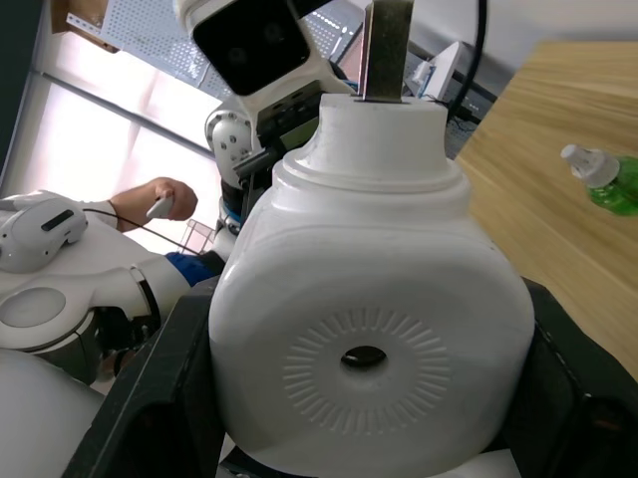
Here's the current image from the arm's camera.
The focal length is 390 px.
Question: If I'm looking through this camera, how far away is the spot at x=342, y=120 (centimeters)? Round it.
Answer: I'd estimate 7 centimeters.

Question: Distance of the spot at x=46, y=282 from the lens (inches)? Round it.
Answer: The spot at x=46, y=282 sits about 11 inches away.

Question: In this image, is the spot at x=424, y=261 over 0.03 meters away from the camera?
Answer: Yes.

